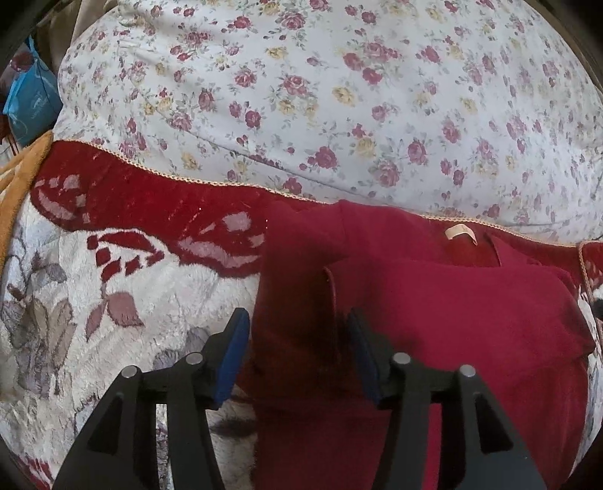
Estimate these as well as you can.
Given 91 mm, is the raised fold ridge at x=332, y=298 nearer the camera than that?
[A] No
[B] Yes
[A] No

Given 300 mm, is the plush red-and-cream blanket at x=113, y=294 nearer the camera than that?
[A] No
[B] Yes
[B] Yes

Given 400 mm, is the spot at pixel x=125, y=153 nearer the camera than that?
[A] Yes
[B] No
[A] Yes

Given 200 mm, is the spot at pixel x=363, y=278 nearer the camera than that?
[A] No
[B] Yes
[B] Yes

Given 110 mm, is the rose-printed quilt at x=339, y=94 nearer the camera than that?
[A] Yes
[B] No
[B] No

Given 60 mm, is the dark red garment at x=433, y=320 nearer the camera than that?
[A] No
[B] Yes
[A] No

